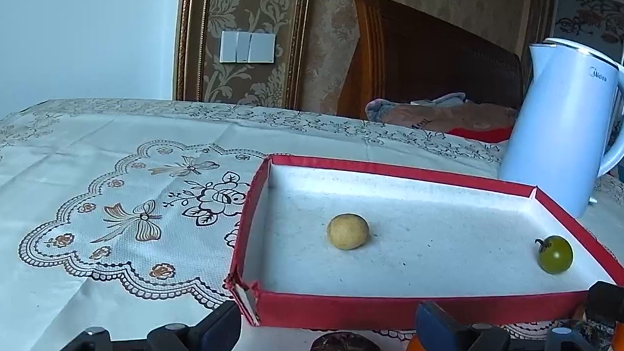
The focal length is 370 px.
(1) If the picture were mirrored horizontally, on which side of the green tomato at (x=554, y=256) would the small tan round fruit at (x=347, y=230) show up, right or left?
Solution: right
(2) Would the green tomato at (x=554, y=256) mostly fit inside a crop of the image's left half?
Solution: no
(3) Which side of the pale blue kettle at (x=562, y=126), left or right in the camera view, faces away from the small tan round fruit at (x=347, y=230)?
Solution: right
